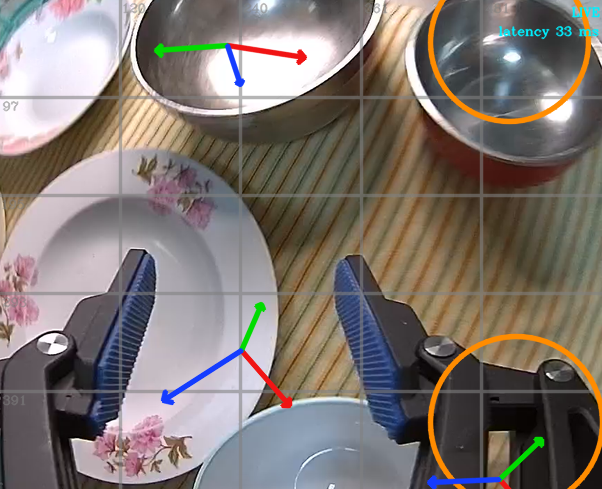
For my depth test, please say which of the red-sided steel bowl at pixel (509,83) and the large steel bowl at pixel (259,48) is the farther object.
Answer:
The large steel bowl
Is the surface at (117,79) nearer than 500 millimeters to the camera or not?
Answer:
Yes
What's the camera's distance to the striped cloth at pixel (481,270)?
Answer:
Roughly 210 millimeters
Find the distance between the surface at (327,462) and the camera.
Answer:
Roughly 191 millimeters
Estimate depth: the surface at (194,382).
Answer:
Roughly 215 millimeters
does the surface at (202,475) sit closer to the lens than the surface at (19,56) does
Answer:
Yes
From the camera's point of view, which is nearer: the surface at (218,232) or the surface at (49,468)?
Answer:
The surface at (49,468)
